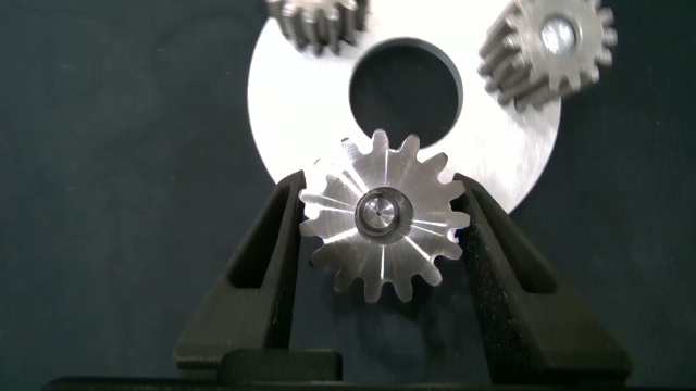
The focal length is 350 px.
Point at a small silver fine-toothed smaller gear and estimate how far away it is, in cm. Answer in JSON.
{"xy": [551, 36], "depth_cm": 12.6}
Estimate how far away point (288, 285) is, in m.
0.09
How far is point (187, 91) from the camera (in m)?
0.16
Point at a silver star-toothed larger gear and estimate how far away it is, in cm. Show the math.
Location: (385, 222)
Opposite edges: (307, 216), (467, 216)
Size in pixels = 467 - 307 = 160 px
Real size: about 4.5 cm
Depth = focal length * real size / size in pixels = 350 * 4.5 / 160 = 9.8 cm
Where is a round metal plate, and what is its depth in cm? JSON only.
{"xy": [496, 144], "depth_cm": 15.7}
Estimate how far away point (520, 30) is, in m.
0.13
